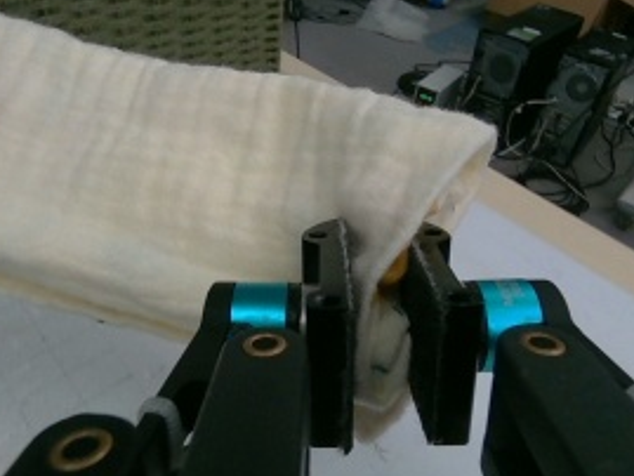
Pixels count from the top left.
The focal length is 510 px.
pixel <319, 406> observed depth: 3 inches
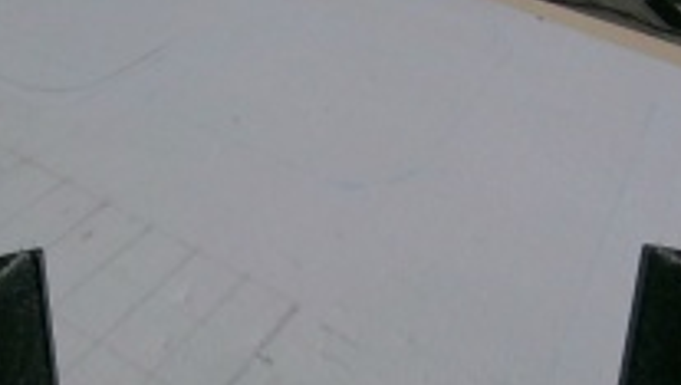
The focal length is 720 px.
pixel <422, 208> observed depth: 11 inches
